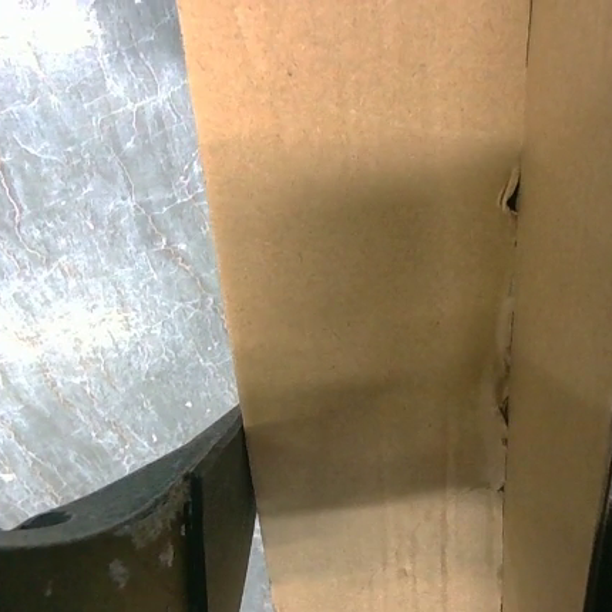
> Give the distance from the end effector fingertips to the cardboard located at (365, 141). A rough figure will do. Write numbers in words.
Seven centimetres.
